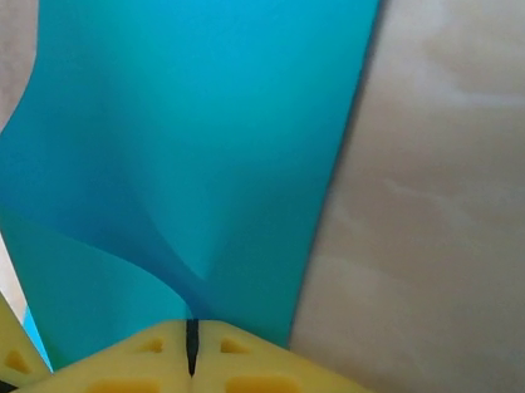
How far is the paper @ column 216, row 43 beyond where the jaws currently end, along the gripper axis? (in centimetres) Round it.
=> 2
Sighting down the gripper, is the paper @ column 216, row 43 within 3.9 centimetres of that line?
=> no
